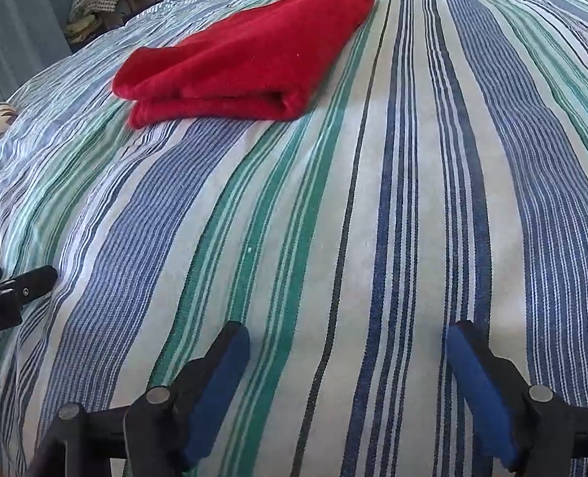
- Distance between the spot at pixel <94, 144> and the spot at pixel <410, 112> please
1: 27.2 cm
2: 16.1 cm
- 1
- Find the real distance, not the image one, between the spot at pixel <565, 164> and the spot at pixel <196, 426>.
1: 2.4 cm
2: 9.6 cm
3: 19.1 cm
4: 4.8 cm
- 3
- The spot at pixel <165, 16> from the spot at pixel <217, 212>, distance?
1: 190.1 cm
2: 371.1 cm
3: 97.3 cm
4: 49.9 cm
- 3
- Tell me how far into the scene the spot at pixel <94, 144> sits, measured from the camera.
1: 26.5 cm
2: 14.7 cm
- 1
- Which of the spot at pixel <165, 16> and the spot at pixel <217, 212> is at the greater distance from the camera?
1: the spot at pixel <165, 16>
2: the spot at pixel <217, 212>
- 1
